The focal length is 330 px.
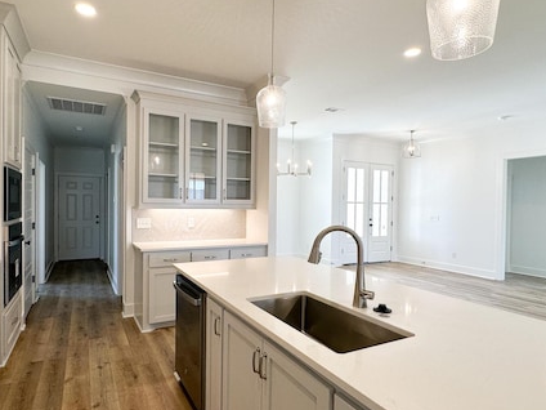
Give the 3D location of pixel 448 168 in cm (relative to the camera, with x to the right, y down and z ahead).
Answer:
(355, -75, 706)

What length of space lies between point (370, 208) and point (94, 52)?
241 inches

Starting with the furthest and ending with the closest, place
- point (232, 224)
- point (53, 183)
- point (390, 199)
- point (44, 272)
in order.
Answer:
point (390, 199), point (53, 183), point (44, 272), point (232, 224)

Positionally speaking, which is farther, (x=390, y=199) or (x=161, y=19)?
(x=390, y=199)

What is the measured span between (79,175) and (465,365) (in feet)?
26.1

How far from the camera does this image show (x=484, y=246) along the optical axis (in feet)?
21.1

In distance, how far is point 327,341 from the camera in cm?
164

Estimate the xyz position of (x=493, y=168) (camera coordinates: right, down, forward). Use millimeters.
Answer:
(4000, -666, 6388)

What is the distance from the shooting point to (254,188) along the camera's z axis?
4.19 metres

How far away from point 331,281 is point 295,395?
0.93 metres

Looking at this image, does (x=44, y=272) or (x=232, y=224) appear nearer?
(x=232, y=224)

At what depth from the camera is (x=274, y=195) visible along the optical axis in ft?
13.4

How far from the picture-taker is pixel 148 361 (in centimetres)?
267

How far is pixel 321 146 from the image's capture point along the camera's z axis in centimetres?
738

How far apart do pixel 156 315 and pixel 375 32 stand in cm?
340

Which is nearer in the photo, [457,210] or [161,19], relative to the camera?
[161,19]

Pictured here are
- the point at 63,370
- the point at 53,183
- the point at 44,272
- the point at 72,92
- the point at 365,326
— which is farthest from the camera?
the point at 53,183

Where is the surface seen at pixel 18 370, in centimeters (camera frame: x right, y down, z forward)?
(-201, 131, 239)

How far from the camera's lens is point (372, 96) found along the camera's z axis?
4.63 metres

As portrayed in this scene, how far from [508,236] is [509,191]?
935 millimetres

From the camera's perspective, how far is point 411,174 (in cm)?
783

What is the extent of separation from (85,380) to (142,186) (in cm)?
191

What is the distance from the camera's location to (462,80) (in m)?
4.12
